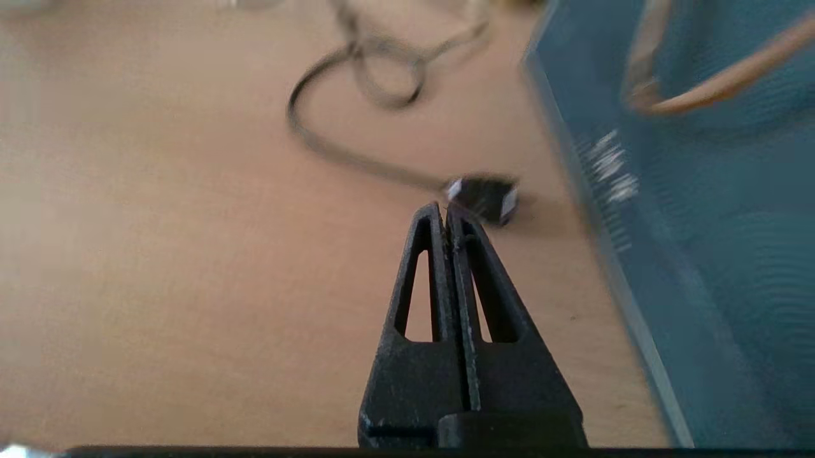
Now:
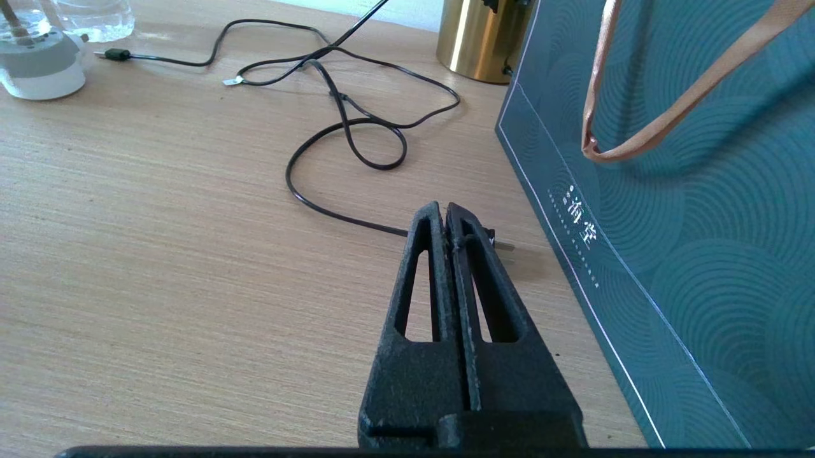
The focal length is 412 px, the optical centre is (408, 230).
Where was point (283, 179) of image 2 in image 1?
[284, 112]
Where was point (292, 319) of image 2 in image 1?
[295, 268]
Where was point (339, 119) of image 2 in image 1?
[347, 48]
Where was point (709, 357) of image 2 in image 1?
[749, 341]
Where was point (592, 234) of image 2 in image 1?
[631, 188]
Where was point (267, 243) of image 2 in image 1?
[269, 184]
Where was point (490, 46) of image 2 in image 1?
out of view
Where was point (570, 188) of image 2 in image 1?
[612, 133]
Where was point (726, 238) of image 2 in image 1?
[799, 213]
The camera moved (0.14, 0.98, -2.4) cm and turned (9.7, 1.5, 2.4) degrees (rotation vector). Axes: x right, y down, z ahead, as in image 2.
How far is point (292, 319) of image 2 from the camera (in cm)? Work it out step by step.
Same point in image 1: (295, 268)
Lens distortion: small
Corrected for the turn = (295, 268) rotated by (-9.7, -1.5, -2.4) degrees = (283, 346)
Disparity in y = 346 - 319 = 27 px
Pixels from centre = 346 - 230 = 116 px
Depth = (focal length × move down - pixels from centre × move ahead) / disparity = (412 × 0.98 - 116 × (-2.4)) / 27 = (403.76 - (-278.4)) / 27 = 682.16 / 27 = 25.3 cm
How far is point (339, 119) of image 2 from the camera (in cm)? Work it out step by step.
Same point in image 1: (347, 48)
Lens distortion: small
Corrected for the turn = (347, 48) rotated by (-9.7, -1.5, -2.4) degrees = (334, 128)
Disparity in y = 128 - 119 = 9 px, too small to triangulate
Depth by eye ≈ 39.8 cm
